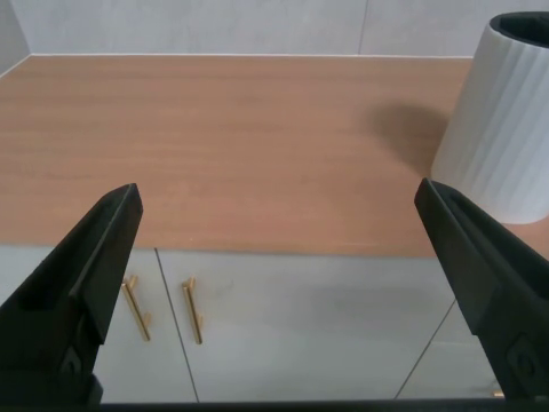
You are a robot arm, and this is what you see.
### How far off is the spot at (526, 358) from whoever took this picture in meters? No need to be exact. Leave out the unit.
0.08

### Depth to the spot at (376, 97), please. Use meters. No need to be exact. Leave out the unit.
0.71

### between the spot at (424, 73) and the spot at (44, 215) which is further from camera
spot at (424, 73)

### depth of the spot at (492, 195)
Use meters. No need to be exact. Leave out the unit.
0.44

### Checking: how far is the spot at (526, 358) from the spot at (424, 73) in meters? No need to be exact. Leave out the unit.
0.83

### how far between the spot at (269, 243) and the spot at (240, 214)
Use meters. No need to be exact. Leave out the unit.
0.06

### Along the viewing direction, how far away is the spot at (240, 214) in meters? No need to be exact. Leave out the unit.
0.45

